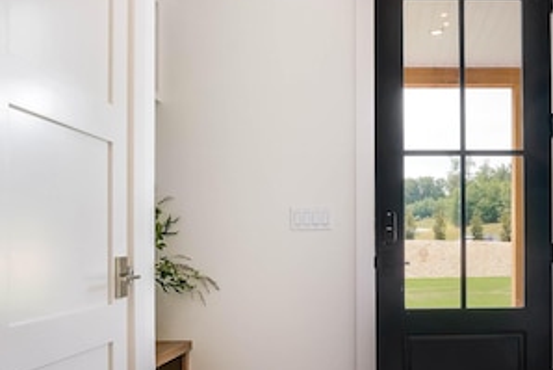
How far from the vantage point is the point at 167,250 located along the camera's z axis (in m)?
2.91

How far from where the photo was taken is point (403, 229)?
272 cm

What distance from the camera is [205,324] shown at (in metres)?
2.85

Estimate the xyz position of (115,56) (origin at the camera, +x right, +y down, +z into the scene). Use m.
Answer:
(-0.42, -0.34, 1.80)

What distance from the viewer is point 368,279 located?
2.71m

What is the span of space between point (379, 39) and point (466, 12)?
43cm

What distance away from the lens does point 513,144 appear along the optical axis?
2.67 meters

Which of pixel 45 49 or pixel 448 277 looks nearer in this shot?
pixel 45 49

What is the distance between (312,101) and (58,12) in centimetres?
147

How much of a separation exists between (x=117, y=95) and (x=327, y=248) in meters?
1.30

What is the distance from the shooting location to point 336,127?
111 inches

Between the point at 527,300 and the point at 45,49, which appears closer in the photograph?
the point at 45,49

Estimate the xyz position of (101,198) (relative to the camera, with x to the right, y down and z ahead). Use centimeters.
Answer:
(-44, 4, 168)

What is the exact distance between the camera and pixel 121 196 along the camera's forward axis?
69.8 inches

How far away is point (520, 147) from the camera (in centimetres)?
265

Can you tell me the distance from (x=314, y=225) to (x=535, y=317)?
1129 millimetres

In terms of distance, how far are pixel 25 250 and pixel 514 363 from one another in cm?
213

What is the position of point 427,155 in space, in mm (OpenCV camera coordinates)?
(709, -142, 2733)

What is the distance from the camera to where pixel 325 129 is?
2.84 meters

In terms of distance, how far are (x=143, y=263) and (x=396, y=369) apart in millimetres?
1385
